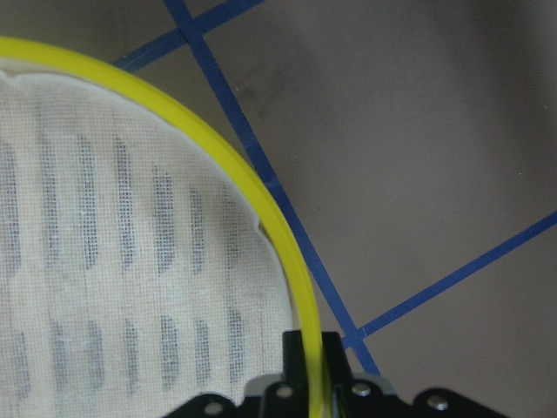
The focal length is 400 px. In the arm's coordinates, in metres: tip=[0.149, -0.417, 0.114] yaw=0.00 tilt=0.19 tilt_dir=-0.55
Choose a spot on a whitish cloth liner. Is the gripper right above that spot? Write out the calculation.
Whitish cloth liner: pixel (114, 261)
Spot straight below the gripper: (269, 262)
Gap right in the picture ≈ -0.077 m
Gap up in the picture ≈ 0.036 m
Picture right, in the arm's axes = (cos(yaw), sin(yaw)) = (cos(0.00), sin(0.00)) = (1.000, 0.000)
Picture up, in the arm's axes = (-sin(yaw), cos(yaw)) = (0.000, 1.000)
Move = gap right · picture right + gap up · picture up = -0.077 · (1.000, 0.000) + 0.036 · (0.000, 1.000) = (-0.077, 0.036) m
Target = tip + move = (0.149, -0.417) + (-0.077, 0.036) = (0.072, -0.381) m
Distance to move = √((-0.077)² + 0.036²) = 0.085 m
Lined up (within 0.02 m)? 0.085 ≥ 0.02, so no
